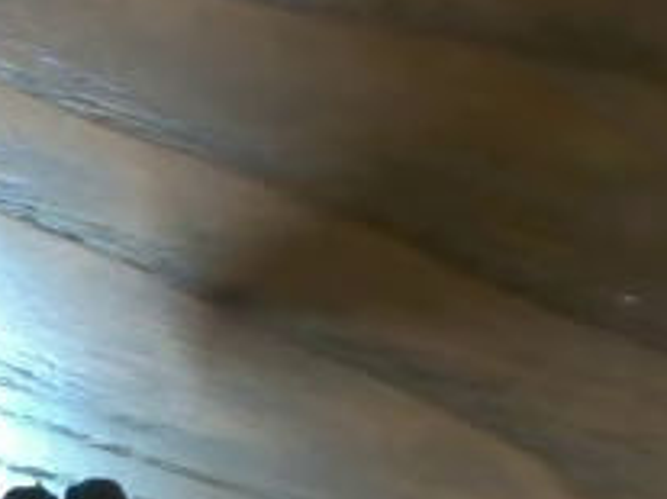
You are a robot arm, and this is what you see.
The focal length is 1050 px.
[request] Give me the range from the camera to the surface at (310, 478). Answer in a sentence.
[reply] The surface at (310, 478) sits about 12.4 centimeters away.
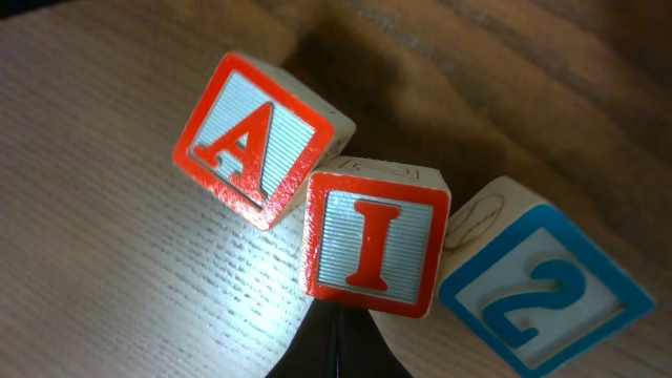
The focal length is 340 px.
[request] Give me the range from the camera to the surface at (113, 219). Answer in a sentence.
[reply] The surface at (113, 219) sits about 12.4 centimeters away.
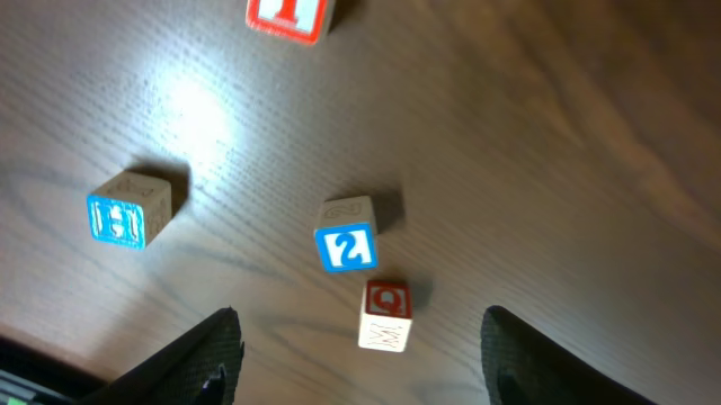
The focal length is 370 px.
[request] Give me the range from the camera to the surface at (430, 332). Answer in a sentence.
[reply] The surface at (430, 332) sits about 26.7 centimeters away.
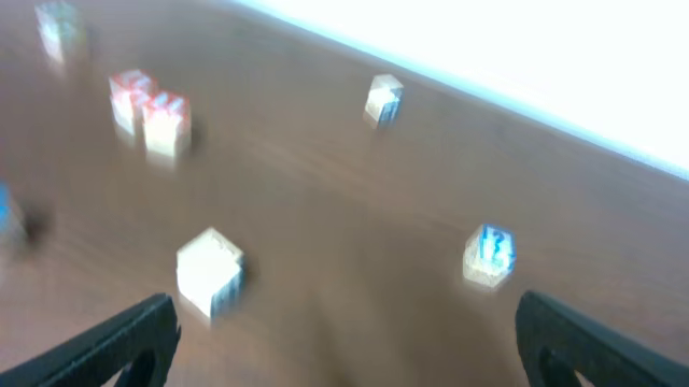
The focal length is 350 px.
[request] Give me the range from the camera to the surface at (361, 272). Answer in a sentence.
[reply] The surface at (361, 272) sits about 28.9 centimeters away.
